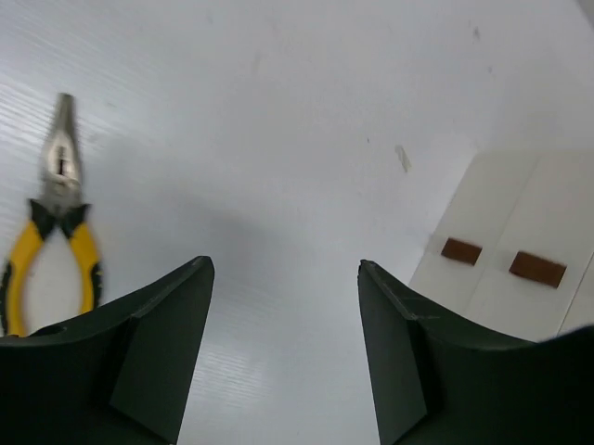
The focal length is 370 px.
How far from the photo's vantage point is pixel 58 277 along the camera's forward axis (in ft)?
0.79

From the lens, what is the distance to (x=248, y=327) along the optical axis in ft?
1.03

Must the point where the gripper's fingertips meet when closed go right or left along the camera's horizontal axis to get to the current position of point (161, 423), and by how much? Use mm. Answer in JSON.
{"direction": "left", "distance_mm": 30}

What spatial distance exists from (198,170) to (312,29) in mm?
153

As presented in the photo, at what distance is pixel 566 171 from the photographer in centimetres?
33.2

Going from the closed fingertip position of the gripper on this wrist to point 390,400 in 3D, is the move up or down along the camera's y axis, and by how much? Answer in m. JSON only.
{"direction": "down", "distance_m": 0.030}

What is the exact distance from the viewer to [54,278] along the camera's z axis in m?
0.24

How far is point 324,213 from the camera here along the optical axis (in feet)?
1.10

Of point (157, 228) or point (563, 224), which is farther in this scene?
point (563, 224)

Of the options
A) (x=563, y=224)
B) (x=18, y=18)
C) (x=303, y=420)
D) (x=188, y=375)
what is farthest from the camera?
(x=303, y=420)

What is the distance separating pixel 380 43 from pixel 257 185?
0.591 ft

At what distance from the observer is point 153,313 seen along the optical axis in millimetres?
89

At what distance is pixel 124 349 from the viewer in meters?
0.07

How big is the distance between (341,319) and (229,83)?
0.782 feet

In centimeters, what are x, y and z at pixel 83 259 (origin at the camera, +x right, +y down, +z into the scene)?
(-14.3, 2.2, 24.2)

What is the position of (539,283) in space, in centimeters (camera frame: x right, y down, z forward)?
(21.0, 5.0, 31.2)

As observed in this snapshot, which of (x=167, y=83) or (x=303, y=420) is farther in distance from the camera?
(x=303, y=420)

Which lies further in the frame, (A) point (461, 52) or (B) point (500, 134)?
(B) point (500, 134)

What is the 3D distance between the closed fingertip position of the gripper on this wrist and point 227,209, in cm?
15.3

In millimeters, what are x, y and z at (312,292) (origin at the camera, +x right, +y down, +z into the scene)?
(14, 62, 341)

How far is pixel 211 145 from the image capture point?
278 millimetres

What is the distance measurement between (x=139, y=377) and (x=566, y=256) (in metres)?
0.34

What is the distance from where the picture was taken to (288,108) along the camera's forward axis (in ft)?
0.99

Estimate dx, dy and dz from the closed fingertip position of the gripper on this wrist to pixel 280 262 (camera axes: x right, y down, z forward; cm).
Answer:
(-0.8, 1.6, 17.1)

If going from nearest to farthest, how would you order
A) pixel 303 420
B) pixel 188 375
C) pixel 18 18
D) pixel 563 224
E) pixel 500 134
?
pixel 188 375 → pixel 18 18 → pixel 563 224 → pixel 303 420 → pixel 500 134

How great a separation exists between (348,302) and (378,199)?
10.7 cm

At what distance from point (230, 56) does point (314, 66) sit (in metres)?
0.07
